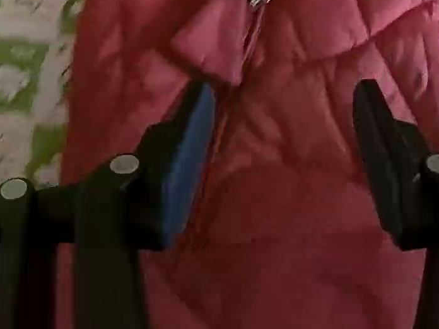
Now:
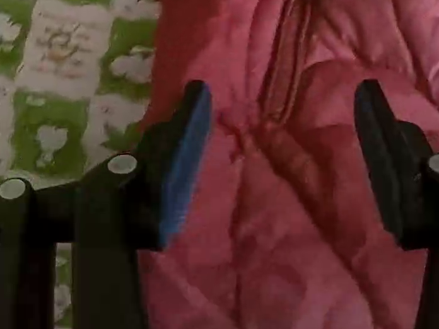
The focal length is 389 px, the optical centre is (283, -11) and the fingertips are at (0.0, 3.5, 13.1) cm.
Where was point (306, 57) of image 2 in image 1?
[219, 170]
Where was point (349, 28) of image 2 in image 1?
[273, 127]
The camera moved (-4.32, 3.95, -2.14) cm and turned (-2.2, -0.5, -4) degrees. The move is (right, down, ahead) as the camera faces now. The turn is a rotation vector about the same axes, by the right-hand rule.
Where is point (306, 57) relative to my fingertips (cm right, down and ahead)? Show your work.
Same point in image 1: (219, 170)
Lens distortion: large, but it has little effect on this depth
Corrected for the turn = (219, 170) rotated by (2.2, 0.5, 4) degrees = (212, 147)
Parallax in x = 212 - 306 = -94 px
Pixels from centre = 212 - 283 = -71 px
Depth = (focal length · move right - pixels from centre · move ahead) / parallax = (389 · (-4.32) - (-71) · (-2.14)) / (-94) = (-1680.48 - 151.94) / (-94) = -1832.42 / (-94) = 19.5 cm
Right of the camera = (x - centre x) · depth / focal length = (306 - 283) · 19.5 / 389 = 1.2 cm
Down from the camera = (y - centre y) · depth / focal length = (57 - (-11)) · 19.5 / 389 = 3.4 cm
From the fingertips = (right, down, depth) - fingertips = (1.2, 3.4, 19.5) - (0.0, 3.5, 13.1) = (1.2, -0.1, 6.4) cm
Between the fingers? no
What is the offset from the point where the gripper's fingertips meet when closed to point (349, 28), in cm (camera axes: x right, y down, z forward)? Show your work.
Same point in image 1: (273, 127)
Lens distortion: small
Corrected for the turn = (273, 127) rotated by (2.2, 0.5, 4) degrees = (268, 109)
Parallax in x = 268 - 349 = -81 px
Pixels from centre = 268 - 283 = -15 px
Depth = (focal length · move right - pixels from centre · move ahead) / parallax = (389 · (-4.32) - (-15) · (-2.14)) / (-81) = (-1680.48 - 32.1) / (-81) = -1712.58 / (-81) = 21.1 cm
Right of the camera = (x - centre x) · depth / focal length = (349 - 283) · 21.1 / 389 = 3.6 cm
Down from the camera = (y - centre y) · depth / focal length = (28 - (-11)) · 21.1 / 389 = 2.1 cm
From the fingertips = (right, down, depth) - fingertips = (3.6, 2.1, 21.1) - (0.0, 3.5, 13.1) = (3.6, -1.4, 8.0) cm
Between the fingers? no
